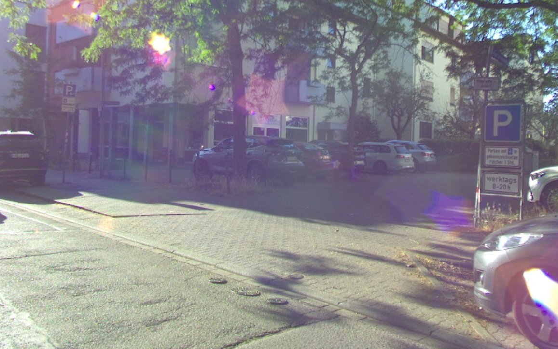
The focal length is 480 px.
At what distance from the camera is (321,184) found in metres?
18.8

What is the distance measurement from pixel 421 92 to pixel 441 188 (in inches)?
625

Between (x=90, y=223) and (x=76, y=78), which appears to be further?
(x=76, y=78)

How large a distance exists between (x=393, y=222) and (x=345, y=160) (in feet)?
32.3

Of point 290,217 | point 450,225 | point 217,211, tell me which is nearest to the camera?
point 450,225

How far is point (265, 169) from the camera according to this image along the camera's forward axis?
590 inches

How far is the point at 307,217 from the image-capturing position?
1061 cm

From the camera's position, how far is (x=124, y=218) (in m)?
10.6

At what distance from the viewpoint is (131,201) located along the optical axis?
528 inches

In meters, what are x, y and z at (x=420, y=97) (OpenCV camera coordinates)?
(9.14, -4.83, 30.51)

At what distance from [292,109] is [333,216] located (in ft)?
56.9

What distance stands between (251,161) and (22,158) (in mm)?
6877

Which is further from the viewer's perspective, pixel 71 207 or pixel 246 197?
pixel 246 197

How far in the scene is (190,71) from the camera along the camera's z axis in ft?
58.6

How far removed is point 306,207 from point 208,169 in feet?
17.2

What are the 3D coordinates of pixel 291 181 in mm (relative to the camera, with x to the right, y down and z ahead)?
(417, 209, 15348)

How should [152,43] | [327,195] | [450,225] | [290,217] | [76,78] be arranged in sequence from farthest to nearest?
[76,78], [327,195], [152,43], [290,217], [450,225]

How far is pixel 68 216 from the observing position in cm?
1117

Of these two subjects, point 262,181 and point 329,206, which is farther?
point 262,181

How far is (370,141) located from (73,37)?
60.0ft

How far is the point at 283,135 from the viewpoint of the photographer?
27313mm

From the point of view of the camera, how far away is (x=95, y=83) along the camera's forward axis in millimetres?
24445

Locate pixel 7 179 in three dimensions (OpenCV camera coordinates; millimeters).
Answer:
(-7950, 128, 14475)
